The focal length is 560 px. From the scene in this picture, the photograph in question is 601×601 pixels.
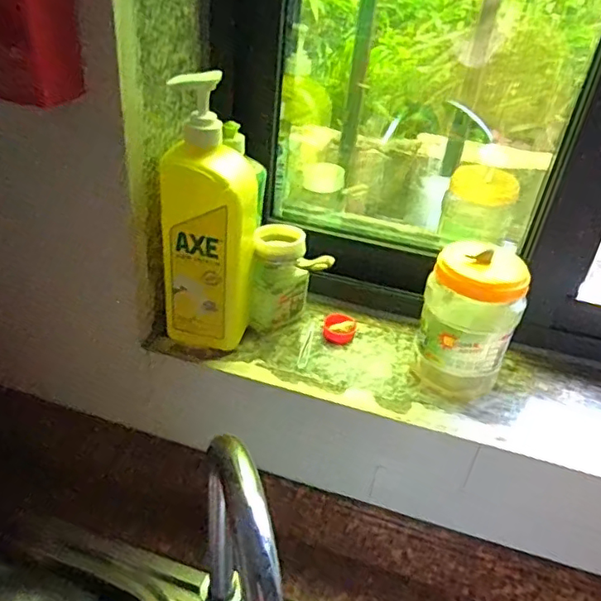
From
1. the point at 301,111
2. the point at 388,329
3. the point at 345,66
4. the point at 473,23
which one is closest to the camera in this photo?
the point at 388,329

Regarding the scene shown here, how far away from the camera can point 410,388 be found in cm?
59.6

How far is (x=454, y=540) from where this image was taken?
61.7 centimetres

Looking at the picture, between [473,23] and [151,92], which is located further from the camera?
[473,23]

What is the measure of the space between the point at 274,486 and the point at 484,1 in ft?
7.592

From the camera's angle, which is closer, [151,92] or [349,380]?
[151,92]

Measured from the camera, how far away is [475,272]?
0.557m

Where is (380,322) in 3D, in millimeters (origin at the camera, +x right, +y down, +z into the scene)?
(98, 27, 694)

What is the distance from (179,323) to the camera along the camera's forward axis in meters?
0.610

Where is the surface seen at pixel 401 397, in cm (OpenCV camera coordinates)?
(10.4, 10.1, 58.4)

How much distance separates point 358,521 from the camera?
63.6cm

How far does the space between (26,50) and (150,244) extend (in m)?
0.210

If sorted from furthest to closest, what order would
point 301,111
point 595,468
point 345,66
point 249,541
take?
point 345,66
point 301,111
point 595,468
point 249,541

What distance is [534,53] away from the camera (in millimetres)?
2312

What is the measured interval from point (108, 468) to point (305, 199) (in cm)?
45.0

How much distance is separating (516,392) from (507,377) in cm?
2.4

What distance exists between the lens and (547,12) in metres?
2.227

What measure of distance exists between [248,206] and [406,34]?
7.790 ft

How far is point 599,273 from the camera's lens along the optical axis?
70.9 cm

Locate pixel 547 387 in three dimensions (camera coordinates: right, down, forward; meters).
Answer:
(0.269, 0.095, 0.619)

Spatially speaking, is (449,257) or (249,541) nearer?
(249,541)

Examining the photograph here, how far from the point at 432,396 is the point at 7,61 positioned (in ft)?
1.610

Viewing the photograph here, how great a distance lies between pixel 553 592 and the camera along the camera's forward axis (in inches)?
23.73
